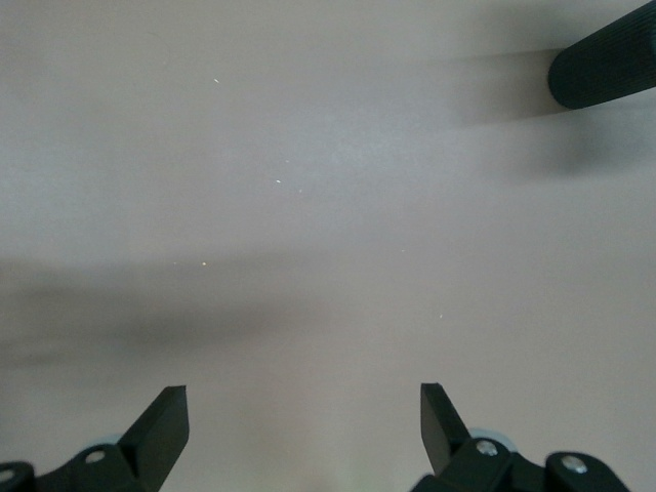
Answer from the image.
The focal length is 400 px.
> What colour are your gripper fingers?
Black, with silvery screws
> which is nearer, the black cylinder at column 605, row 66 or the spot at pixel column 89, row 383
black cylinder at column 605, row 66
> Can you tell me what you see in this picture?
I see a mostly bare, pale grey surface with a few tiny specks on it, a dark ridged cylindrical object at the top right, and my two black gripper fingers at the bottom.
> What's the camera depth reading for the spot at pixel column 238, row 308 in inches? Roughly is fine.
25
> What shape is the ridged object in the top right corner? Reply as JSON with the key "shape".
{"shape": "cylinder"}
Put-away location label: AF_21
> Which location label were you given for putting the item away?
AF_21
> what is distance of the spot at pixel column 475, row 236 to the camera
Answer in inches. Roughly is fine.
25
